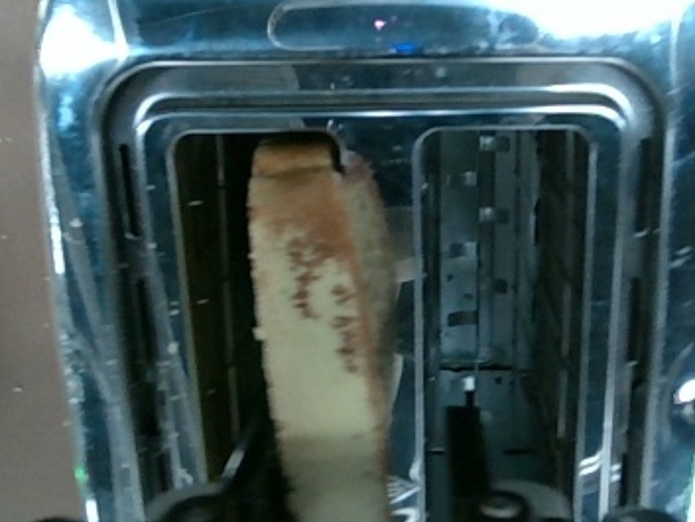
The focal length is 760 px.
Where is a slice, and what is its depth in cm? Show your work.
Position in the image: (321, 261)
Edges: (268, 393), (386, 385)
Size in pixels = sqrt((386 - 268)^2 + (393 - 385)^2) = 118 px
True size ≈ 2.2 cm
Distance = focal length * true size / size in pixels = 760 * 2.2 / 118 = 14.2 cm
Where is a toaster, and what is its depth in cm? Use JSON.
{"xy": [497, 20], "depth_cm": 15.1}
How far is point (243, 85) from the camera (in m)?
0.15
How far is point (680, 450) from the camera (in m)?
0.18
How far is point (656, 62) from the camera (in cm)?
15.4
